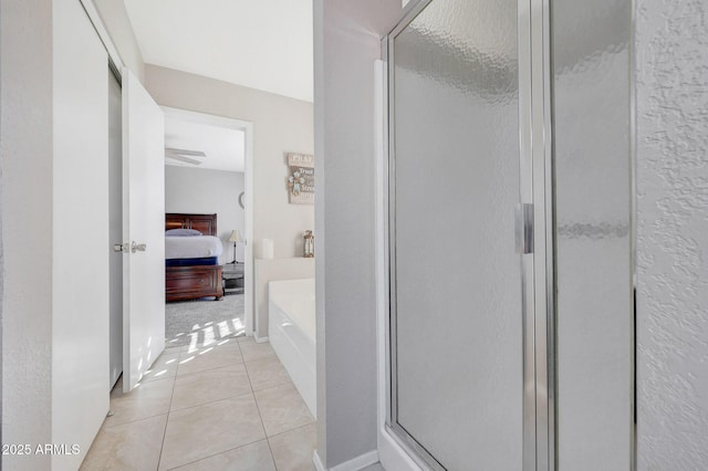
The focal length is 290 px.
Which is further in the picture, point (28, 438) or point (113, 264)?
point (113, 264)

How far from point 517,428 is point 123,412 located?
203cm

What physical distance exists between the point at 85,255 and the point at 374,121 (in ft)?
4.72

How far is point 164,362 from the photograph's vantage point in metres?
2.32

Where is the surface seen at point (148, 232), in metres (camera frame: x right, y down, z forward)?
(-1.51, -0.02, 2.13)

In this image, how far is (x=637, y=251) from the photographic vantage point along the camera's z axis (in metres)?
0.37

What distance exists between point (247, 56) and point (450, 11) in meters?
2.11

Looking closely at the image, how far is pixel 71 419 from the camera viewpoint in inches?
46.6

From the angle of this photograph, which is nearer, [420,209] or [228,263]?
[420,209]

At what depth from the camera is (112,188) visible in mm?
1888

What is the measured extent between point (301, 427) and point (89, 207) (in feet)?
4.94

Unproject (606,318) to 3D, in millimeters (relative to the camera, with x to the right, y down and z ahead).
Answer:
(517, 171, 594)

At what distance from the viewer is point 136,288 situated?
1.93 meters

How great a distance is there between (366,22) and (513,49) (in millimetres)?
742

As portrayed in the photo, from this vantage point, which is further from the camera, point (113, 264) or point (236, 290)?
point (236, 290)

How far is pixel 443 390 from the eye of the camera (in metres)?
1.02

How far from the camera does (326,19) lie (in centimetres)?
114

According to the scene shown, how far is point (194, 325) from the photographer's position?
10.6ft

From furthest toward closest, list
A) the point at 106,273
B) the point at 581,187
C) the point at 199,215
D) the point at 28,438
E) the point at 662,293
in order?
the point at 199,215 → the point at 106,273 → the point at 28,438 → the point at 581,187 → the point at 662,293

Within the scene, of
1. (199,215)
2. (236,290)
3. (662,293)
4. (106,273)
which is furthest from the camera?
(199,215)

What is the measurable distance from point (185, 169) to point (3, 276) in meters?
6.76

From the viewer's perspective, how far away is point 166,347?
2.60 meters

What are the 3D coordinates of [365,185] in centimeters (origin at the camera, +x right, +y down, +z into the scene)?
(5, -22, 126)
